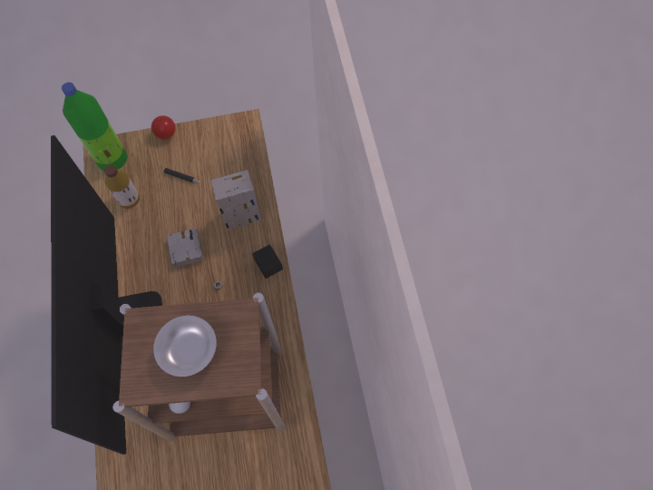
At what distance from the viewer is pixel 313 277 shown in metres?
2.472

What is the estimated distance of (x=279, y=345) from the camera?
1.489m

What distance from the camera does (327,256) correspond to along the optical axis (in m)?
2.509

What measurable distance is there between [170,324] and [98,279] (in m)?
0.319

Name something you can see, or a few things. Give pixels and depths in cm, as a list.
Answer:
- box (184,248): 162.8 cm
- monitor (85,308): 126.5 cm
- bottle (92,128): 159.1 cm
- bowl (184,346): 115.7 cm

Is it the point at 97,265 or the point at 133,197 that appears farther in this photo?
the point at 133,197

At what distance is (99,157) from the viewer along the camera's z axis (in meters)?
1.699

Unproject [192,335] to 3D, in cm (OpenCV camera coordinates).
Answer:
(-24.8, 16.8, 116.6)

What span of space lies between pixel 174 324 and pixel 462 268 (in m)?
1.547

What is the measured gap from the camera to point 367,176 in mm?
1114

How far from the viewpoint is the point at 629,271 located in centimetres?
244.3

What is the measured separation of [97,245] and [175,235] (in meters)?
0.259

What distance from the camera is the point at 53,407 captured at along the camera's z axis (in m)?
1.038

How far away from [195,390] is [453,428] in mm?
480

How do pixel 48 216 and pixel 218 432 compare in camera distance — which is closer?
pixel 218 432

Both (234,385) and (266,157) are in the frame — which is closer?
(234,385)

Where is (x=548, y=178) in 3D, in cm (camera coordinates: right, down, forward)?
(93.3, -28.0, 263.2)

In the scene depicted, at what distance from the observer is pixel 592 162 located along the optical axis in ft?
8.718
